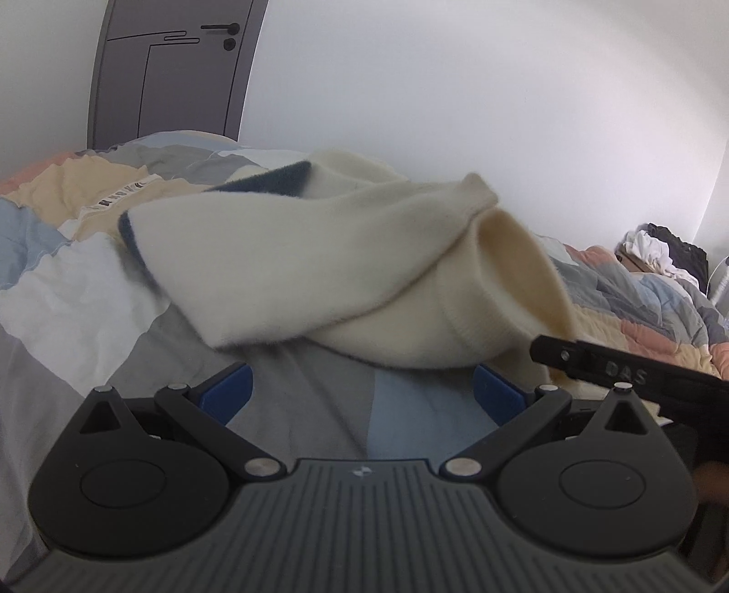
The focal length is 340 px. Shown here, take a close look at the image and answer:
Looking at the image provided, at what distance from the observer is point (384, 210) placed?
29.0 centimetres

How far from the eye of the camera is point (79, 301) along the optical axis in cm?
20.6

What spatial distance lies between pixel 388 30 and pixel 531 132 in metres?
0.598

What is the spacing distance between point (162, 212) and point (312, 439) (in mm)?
217

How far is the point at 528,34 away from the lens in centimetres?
81.7

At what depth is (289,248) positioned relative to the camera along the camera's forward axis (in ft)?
0.877

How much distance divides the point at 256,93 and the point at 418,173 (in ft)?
2.159

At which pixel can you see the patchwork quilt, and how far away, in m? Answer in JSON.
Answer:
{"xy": [81, 292], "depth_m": 0.214}

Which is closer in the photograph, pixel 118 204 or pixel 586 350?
pixel 586 350

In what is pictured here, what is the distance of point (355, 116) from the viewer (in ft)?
3.486

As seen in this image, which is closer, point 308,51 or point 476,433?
point 476,433

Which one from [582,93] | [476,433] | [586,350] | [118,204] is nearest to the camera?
[586,350]

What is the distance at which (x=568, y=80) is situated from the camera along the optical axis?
869 millimetres

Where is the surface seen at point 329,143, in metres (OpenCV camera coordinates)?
(-0.122, -0.506, 1.123)

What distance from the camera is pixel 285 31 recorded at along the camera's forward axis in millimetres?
926

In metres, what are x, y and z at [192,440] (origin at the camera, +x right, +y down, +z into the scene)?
(-0.042, 0.037, 0.070)

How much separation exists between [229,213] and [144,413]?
0.716ft

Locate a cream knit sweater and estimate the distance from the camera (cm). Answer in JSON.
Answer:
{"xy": [318, 269], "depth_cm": 26.2}

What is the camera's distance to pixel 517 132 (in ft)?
3.295
